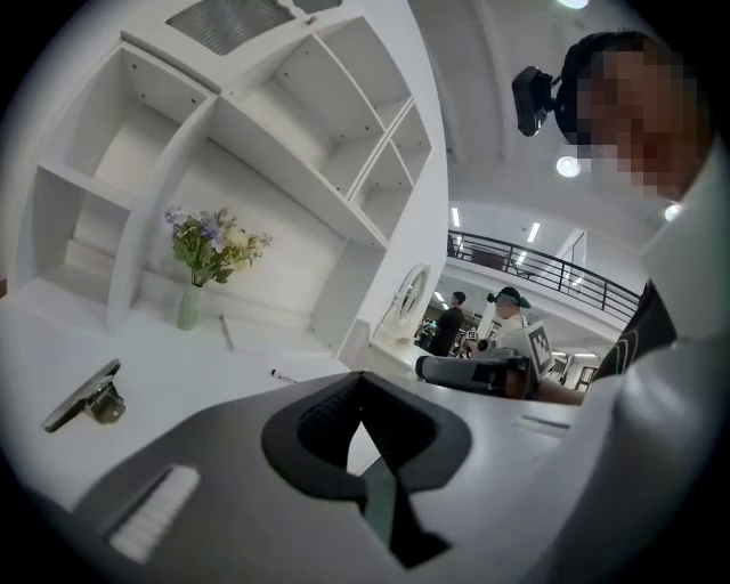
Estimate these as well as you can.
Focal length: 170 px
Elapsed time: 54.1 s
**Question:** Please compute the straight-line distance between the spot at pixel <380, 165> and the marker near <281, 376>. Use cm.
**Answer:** 85.4 cm

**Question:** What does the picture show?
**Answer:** A fisheye view from a gripper shows a white desk with shelves, a vase of flowers and a metal clip, with people wearing head-mounted gear in a large room behind.

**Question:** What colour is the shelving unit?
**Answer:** The shelving unit is white.

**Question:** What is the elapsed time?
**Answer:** 54.1 s

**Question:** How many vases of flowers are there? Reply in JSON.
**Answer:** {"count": 1}

